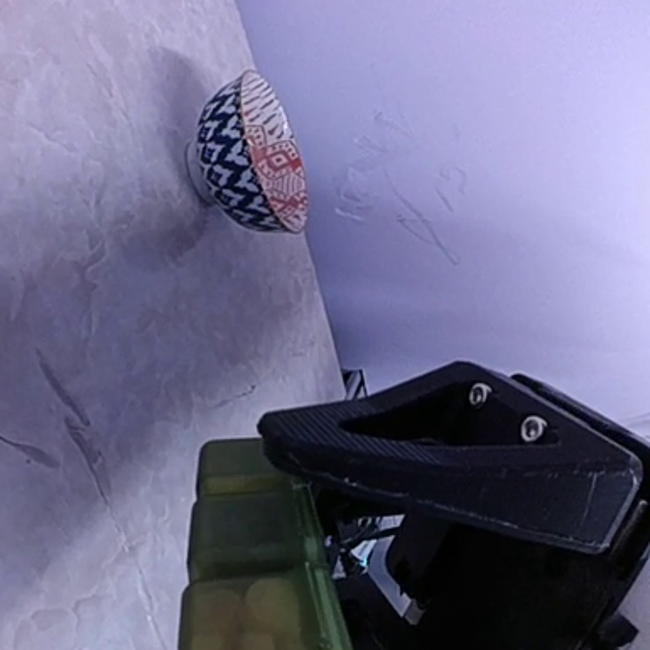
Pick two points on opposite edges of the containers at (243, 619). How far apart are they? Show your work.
Actual span ≈ 2.3 cm
Opposite edges: (181, 619), (343, 619)
Apparent span = 343 - 181 = 162 px
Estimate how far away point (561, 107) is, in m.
0.543
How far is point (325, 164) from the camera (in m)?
0.648
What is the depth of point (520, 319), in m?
0.655
